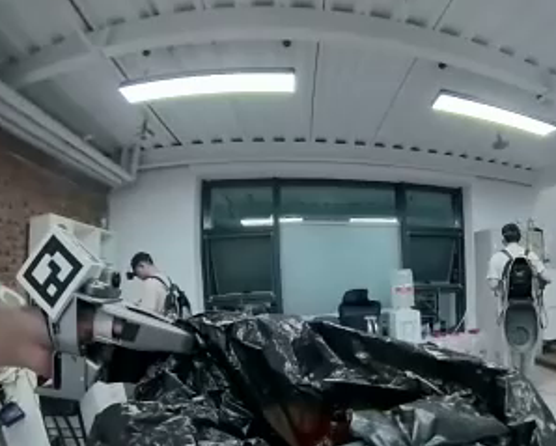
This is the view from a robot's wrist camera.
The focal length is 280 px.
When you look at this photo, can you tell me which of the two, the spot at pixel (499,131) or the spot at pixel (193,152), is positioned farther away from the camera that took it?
the spot at pixel (193,152)
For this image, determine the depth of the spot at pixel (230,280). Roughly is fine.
13 feet
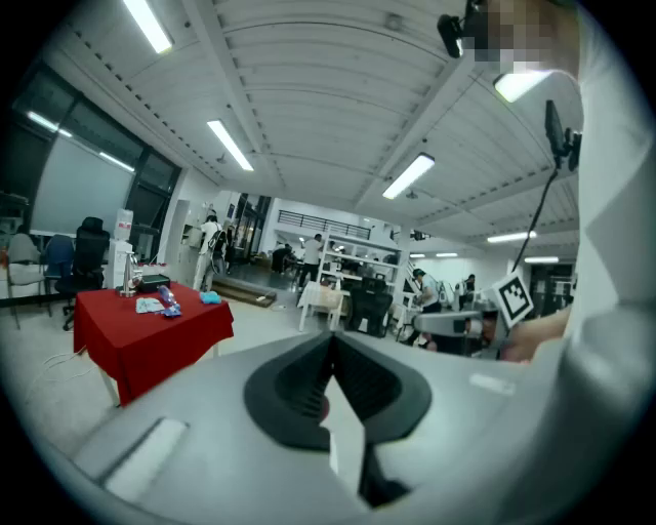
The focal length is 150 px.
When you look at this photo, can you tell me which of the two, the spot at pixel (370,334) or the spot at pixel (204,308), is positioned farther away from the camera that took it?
the spot at pixel (370,334)
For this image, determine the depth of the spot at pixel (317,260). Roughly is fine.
13 feet
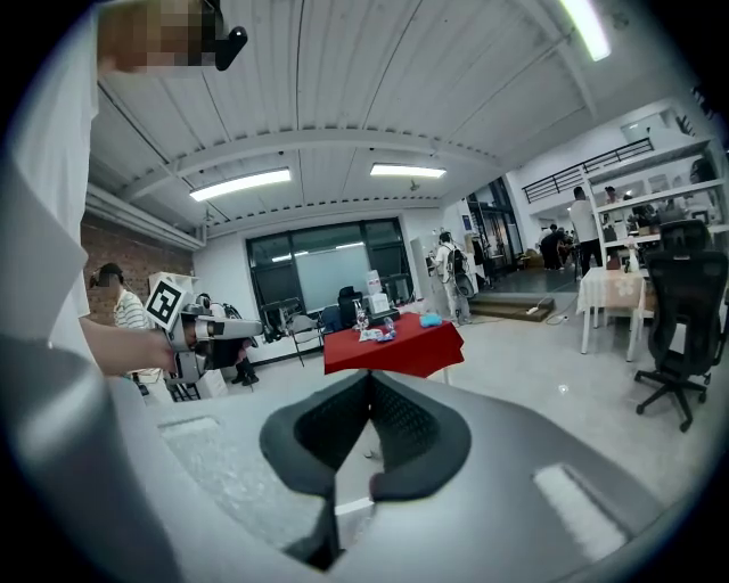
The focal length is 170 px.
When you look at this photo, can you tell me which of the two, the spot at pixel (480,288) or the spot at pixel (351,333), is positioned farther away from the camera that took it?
the spot at pixel (480,288)
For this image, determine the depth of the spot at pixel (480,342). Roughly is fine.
7 feet
